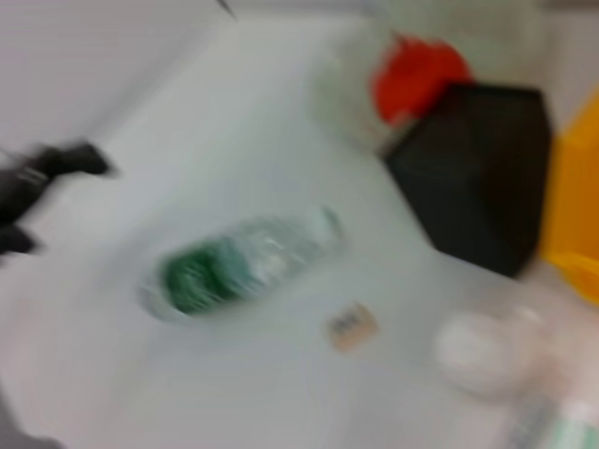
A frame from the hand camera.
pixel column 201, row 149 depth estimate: 771 mm
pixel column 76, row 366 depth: 585 mm
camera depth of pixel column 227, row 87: 866 mm
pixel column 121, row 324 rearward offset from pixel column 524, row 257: 224 mm
